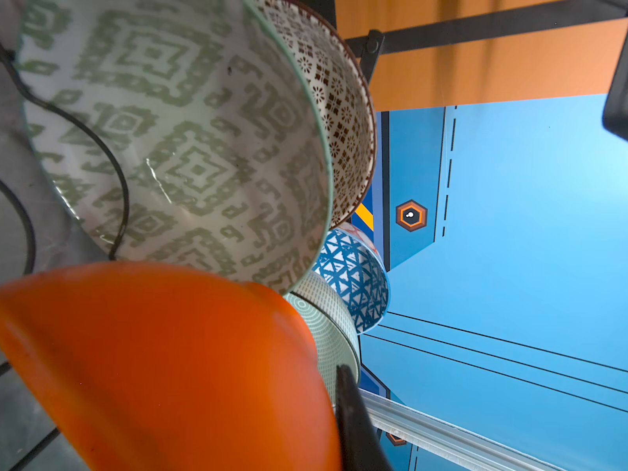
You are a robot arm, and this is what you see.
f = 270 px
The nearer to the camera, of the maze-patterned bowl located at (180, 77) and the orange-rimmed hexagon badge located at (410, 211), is the maze-patterned bowl.
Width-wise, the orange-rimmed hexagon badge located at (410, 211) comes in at 4.2 centimetres.
